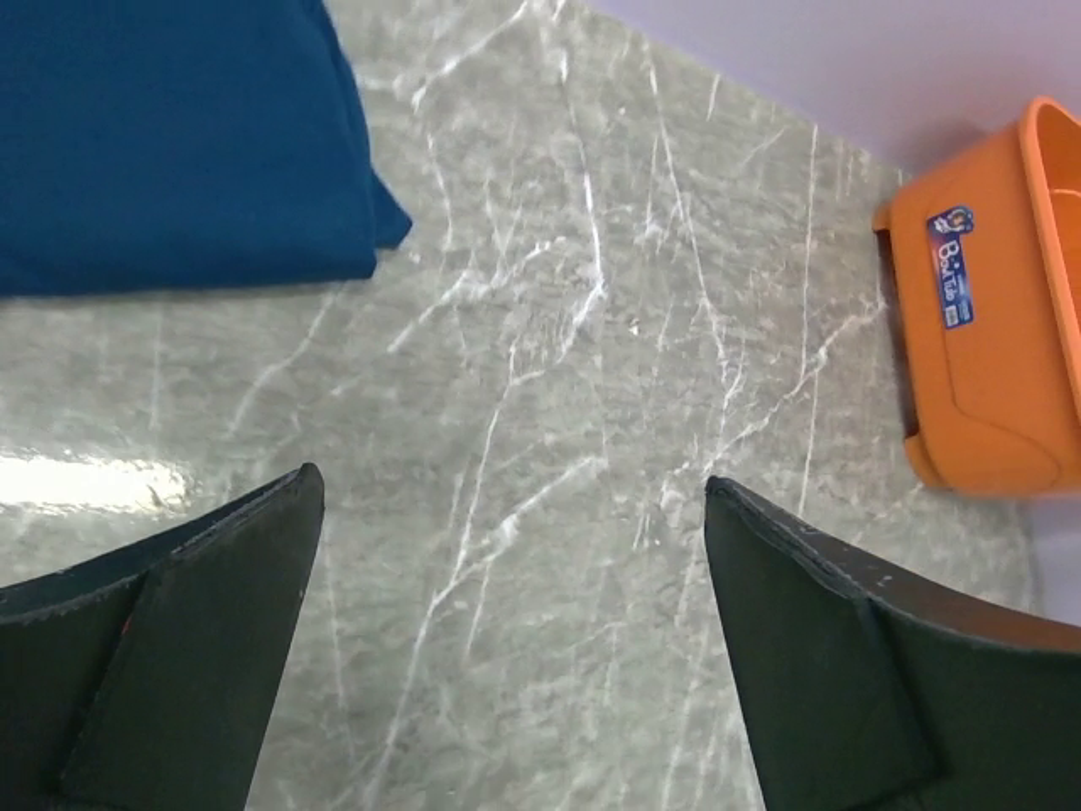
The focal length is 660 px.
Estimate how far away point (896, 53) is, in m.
0.627
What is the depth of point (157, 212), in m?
0.324
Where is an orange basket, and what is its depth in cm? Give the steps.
Location: (982, 235)
Endpoints: (977, 146), (977, 494)
Apparent size = 494 - 146 = 348 px
Physical size ≈ 33.5 cm
Depth = focal length × physical size / apparent size = 660 × 33.5 / 348 = 63.5 cm
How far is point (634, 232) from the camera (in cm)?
52.9
